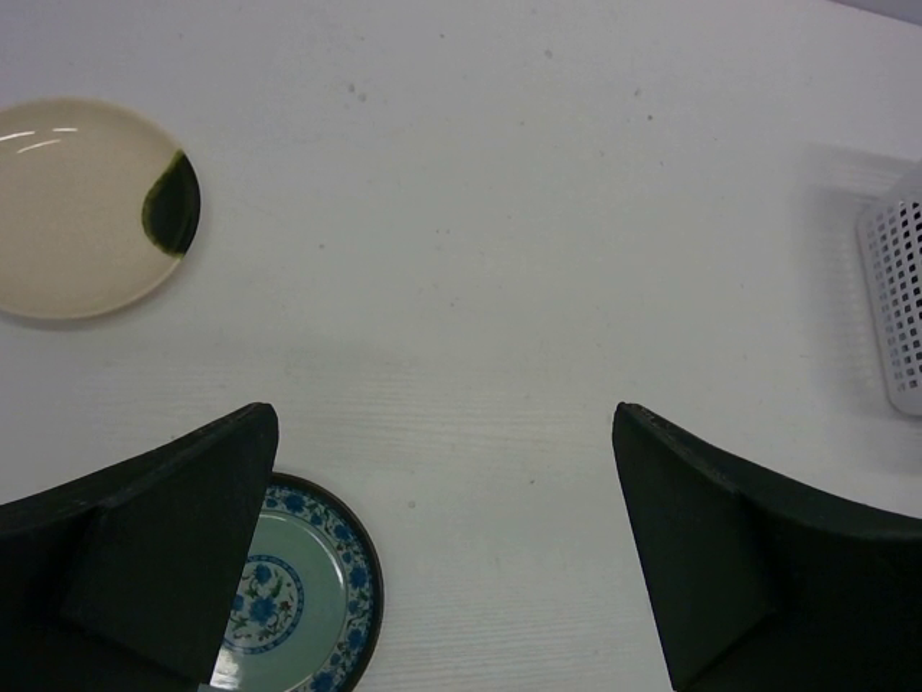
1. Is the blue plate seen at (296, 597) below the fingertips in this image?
yes
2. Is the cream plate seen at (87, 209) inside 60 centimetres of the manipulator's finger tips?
yes
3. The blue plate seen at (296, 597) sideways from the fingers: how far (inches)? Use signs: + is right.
-3.7
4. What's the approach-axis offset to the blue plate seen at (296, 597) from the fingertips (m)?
0.015
